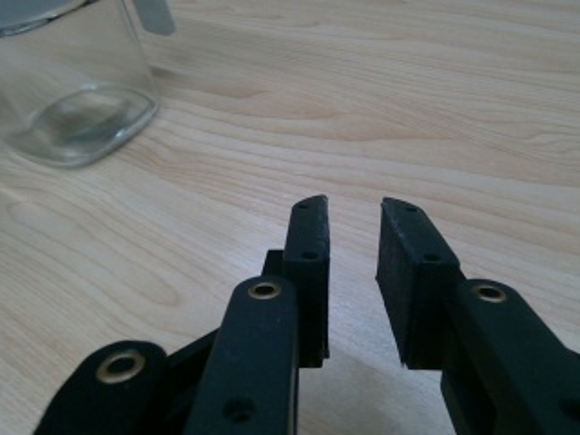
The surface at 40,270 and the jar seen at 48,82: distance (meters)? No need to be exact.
Just about 0.09 meters.
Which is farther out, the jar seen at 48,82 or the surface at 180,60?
The surface at 180,60 is the farther one.
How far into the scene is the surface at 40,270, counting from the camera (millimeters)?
The depth is 165 millimeters.
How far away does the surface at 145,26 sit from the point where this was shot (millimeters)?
Its depth is about 241 millimeters.
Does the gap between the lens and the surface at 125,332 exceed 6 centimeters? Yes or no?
Yes
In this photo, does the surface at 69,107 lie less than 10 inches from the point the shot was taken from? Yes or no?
Yes
